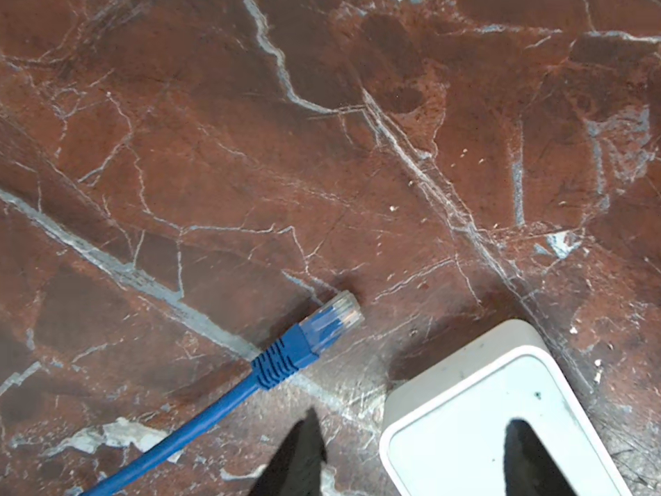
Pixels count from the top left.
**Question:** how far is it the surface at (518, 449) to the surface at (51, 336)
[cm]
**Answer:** Roughly 19 centimeters

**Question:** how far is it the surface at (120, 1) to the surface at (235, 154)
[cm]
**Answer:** Roughly 7 centimeters

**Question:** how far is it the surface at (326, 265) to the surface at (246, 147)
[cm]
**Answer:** Roughly 5 centimeters

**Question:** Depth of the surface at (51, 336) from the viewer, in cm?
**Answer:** Roughly 21 centimeters

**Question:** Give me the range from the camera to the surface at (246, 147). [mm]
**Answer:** Roughly 182 millimeters

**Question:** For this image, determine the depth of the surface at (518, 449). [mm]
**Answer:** Roughly 84 millimeters

